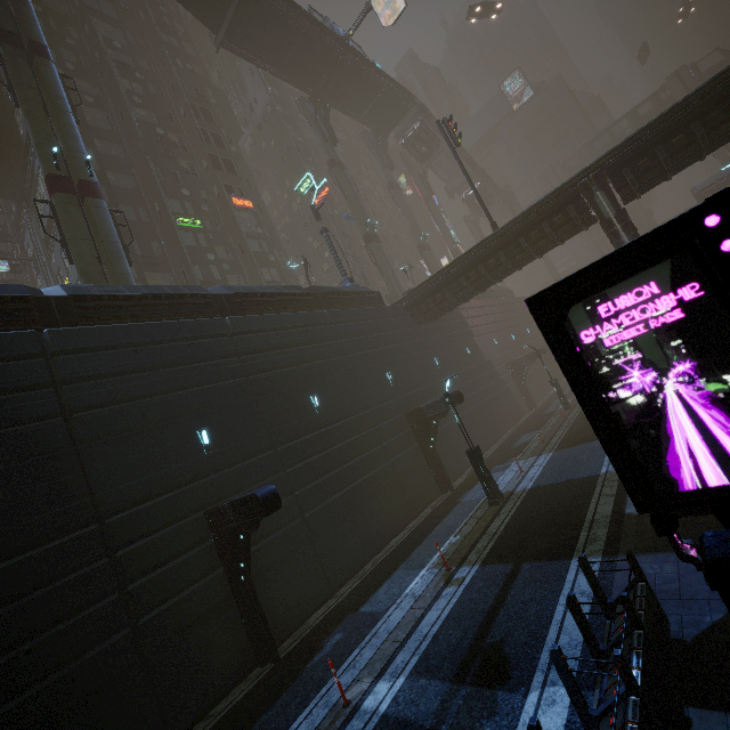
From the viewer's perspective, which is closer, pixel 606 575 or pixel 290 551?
pixel 606 575

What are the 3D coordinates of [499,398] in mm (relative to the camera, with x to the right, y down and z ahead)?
(11297, 2836, 30766)

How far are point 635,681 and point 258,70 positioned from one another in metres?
60.0

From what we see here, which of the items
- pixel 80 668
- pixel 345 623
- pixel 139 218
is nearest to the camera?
pixel 80 668

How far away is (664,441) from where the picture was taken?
4.55 metres

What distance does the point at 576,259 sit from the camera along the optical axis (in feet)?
230

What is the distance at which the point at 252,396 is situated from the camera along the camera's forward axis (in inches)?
601

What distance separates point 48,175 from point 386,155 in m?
39.0

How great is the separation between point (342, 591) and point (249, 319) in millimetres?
11711

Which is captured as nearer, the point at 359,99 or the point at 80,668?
the point at 80,668

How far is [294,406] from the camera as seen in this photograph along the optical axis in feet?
53.6

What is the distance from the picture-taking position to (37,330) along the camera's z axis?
11195 mm

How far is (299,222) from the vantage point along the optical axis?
44.8 meters

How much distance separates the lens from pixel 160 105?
33875 mm

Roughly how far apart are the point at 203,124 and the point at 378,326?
28.3 m

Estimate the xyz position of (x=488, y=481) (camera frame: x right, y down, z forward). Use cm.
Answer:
(520, 491, 1534)

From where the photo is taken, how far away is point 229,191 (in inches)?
1320

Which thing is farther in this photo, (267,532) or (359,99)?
(359,99)

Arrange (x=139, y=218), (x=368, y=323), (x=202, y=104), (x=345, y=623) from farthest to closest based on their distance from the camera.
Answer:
(x=202, y=104)
(x=139, y=218)
(x=368, y=323)
(x=345, y=623)

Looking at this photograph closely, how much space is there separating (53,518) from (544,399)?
3807 centimetres

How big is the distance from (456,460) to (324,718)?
660 inches

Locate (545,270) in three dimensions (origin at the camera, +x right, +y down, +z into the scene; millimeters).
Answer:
(37148, -19336, 75000)

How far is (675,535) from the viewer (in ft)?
16.1
